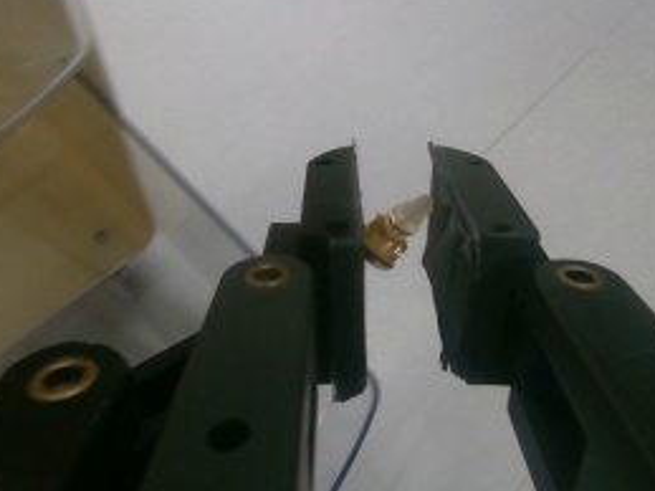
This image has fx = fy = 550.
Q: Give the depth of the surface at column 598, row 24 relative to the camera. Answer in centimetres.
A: 29.3
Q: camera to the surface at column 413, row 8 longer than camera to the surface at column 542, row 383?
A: Yes
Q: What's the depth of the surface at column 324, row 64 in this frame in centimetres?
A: 26.2
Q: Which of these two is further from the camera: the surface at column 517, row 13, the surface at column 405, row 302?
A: surface at column 517, row 13
